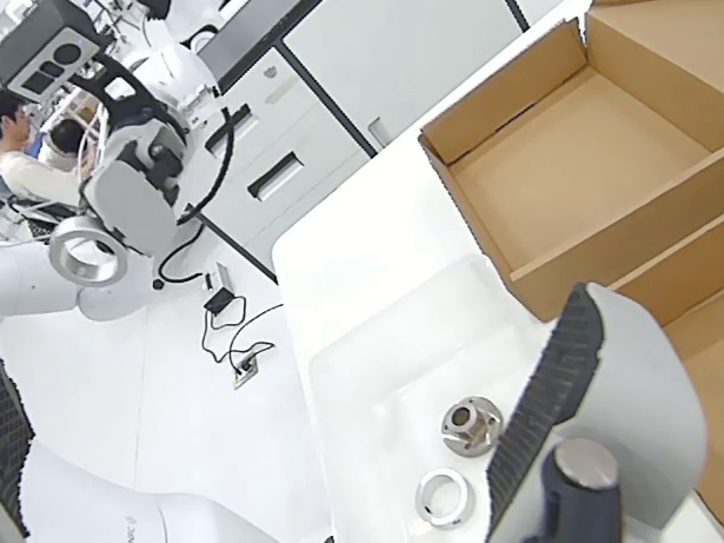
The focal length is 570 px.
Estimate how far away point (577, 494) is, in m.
0.071
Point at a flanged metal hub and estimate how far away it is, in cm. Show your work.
Pixel: (470, 424)
Edges: (453, 453), (488, 401)
Size in pixels = √((488 - 453)² + (453 - 401)²) = 63 px
Actual size ≈ 5.5 cm
Depth = focal length · actual size / size in pixels = 570 · 5.5 / 63 = 49.8 cm
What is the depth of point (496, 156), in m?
0.696
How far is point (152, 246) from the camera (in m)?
0.363
